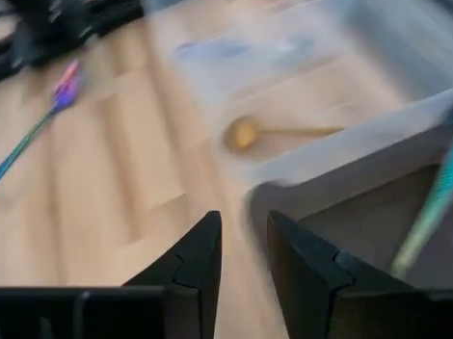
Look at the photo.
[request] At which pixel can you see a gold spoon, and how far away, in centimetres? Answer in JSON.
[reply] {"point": [244, 135], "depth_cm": 32.1}
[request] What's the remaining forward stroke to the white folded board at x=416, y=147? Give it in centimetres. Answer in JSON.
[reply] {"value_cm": null}
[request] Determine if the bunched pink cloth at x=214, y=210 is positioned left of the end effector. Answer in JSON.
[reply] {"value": null}
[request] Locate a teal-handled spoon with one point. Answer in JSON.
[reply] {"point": [443, 198]}
